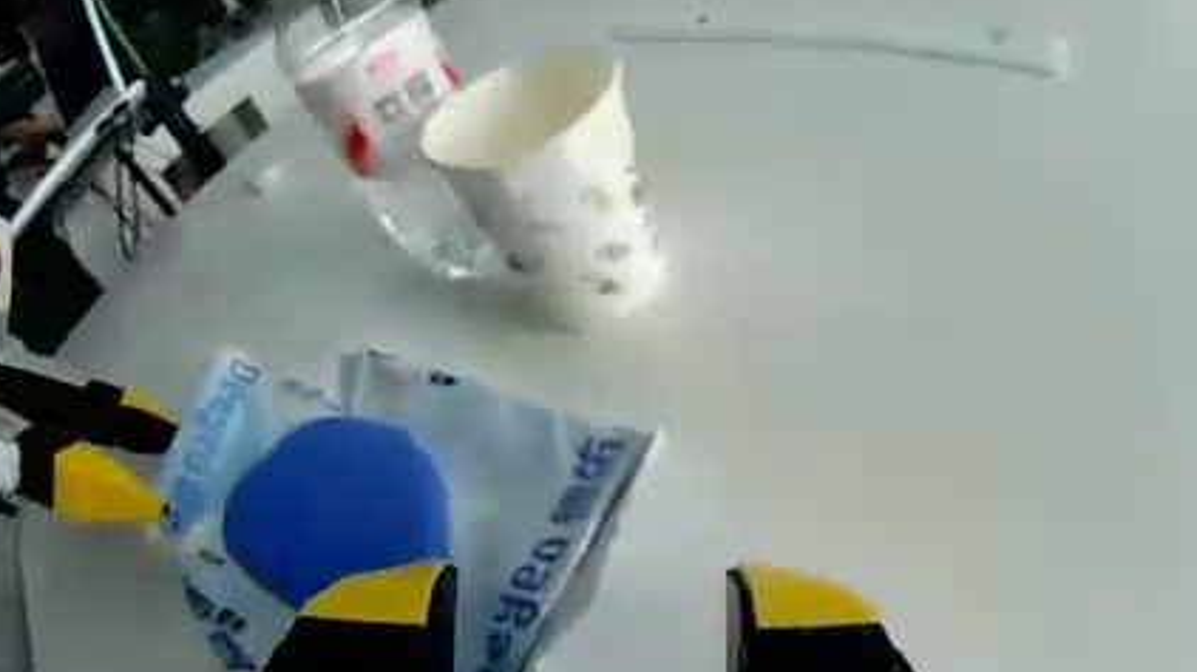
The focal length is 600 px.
If a divider were set up midway between the paper cup at (x=574, y=180) and the bottle at (x=358, y=46), which compartment would the paper cup at (x=574, y=180) end up in, from the camera's view: left or right? Right
After a horizontal flip of the picture, which one should I tell a viewer is the leftmost, the bottle at (x=358, y=46) or the paper cup at (x=574, y=180)? The paper cup
Reading the image from its top edge downward, does the bottle at (x=358, y=46) come before the paper cup at (x=574, y=180)? Yes
